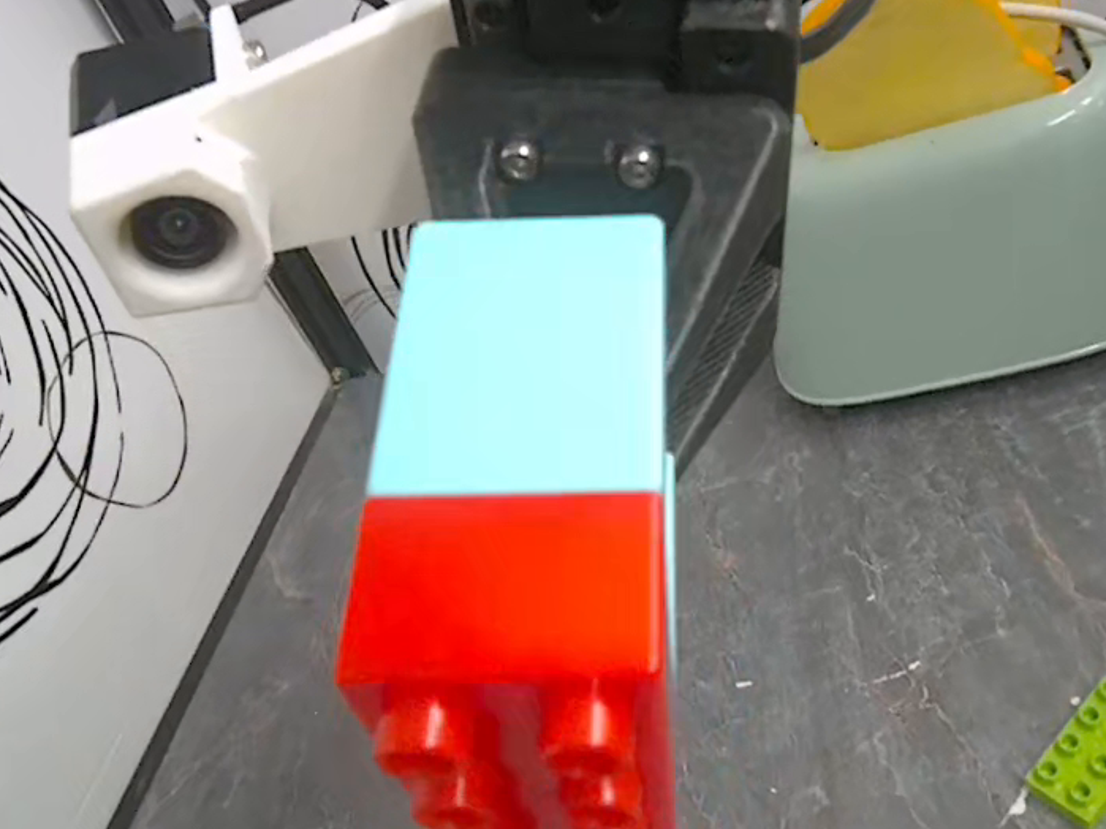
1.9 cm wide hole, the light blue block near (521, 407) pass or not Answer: no
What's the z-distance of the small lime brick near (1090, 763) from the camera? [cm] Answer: 46.4 cm
